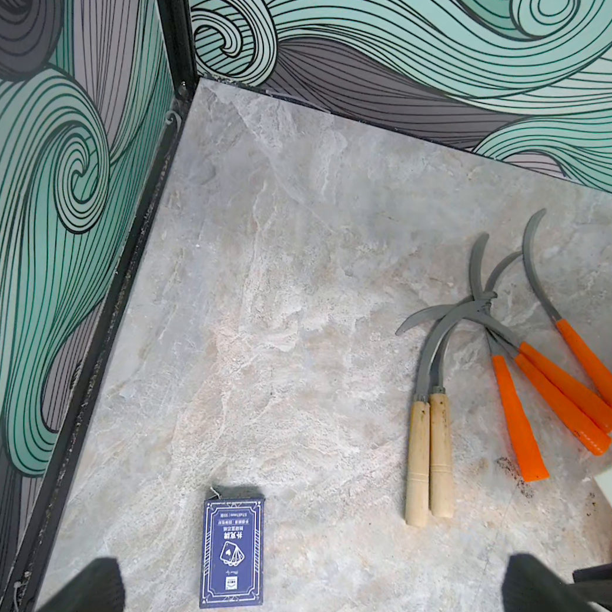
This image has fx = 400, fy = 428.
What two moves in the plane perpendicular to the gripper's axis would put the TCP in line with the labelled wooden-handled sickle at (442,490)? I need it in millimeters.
Right 142 millimeters, down 238 millimeters.

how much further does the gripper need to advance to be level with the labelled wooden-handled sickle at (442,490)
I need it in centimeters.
25.4 centimeters.

